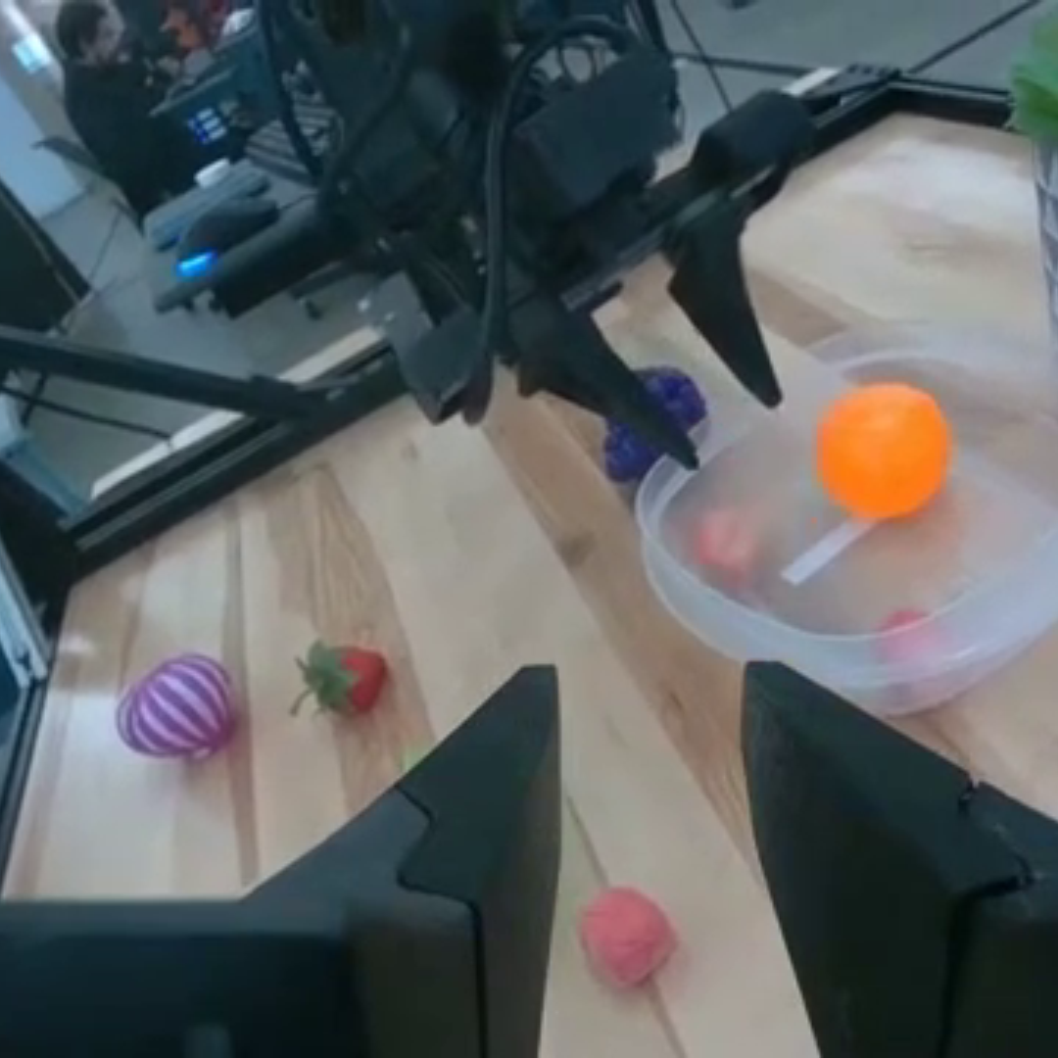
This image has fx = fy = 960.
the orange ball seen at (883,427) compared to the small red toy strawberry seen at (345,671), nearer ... the orange ball
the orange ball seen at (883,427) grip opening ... 5.0 centimeters
